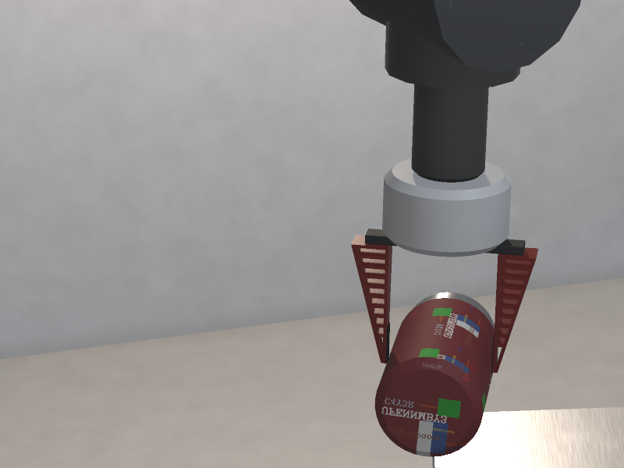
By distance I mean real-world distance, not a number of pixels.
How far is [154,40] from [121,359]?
600mm

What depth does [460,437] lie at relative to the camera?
1379 millimetres

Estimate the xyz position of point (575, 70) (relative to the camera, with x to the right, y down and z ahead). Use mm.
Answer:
(483, -300, 4006)

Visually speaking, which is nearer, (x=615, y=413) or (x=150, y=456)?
(x=615, y=413)

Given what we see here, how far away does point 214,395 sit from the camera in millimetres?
3864

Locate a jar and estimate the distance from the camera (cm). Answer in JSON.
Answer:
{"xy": [437, 376], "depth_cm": 136.8}

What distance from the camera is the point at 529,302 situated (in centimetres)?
412.7

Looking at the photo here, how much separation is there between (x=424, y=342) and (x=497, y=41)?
8.21 inches

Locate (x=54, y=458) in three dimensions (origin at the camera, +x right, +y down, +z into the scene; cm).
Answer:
(-43.6, 38.0, 369.7)

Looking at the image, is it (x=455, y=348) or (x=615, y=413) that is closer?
(x=455, y=348)

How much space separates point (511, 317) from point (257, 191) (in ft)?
8.529

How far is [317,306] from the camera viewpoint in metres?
4.110

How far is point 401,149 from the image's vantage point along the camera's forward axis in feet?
13.156

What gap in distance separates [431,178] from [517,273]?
0.089 metres

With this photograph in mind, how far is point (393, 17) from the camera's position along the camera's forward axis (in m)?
1.334

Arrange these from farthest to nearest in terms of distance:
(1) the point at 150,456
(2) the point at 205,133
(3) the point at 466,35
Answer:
(2) the point at 205,133, (1) the point at 150,456, (3) the point at 466,35

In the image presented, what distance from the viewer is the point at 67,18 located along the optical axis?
12.472 feet

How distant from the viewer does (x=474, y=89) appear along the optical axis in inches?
53.23
